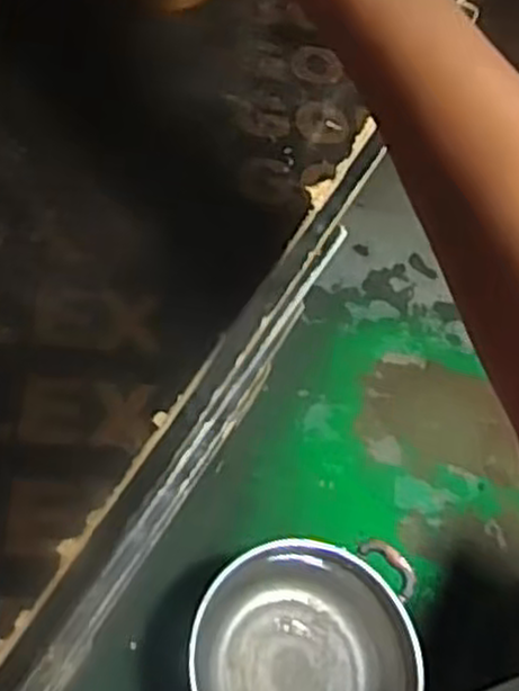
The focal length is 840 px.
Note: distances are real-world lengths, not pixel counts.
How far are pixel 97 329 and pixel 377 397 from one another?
1240 millimetres

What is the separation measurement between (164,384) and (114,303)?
0.165 ft

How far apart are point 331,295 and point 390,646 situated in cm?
61.1

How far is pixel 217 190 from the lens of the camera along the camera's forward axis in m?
0.46

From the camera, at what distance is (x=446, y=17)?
1.078ft

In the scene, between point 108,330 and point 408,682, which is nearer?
point 108,330

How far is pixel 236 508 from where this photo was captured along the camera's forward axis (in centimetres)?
148.7

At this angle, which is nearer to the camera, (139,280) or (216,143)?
(139,280)

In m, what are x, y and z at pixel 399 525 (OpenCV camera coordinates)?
(0.241, 0.308, 1.541)

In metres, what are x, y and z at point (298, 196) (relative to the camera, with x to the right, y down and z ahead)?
(0.022, -0.083, 0.466)

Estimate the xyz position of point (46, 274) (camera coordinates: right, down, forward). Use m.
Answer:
(-0.107, -0.036, 0.417)

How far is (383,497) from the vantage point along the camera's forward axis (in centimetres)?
156.3

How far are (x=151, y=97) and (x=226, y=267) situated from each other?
0.12m

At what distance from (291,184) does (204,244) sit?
2.64 inches

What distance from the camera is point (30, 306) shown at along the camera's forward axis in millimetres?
408

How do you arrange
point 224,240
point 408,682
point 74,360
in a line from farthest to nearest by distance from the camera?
point 408,682 > point 224,240 > point 74,360

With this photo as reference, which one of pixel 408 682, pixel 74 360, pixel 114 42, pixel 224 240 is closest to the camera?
pixel 74 360

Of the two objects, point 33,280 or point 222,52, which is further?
point 222,52

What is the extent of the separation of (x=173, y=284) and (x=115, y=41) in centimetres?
17.1

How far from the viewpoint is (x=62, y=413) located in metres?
0.39

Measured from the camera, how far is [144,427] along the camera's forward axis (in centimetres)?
39.0

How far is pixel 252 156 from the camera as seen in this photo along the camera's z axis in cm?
47.4

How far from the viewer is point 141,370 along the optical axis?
0.40m
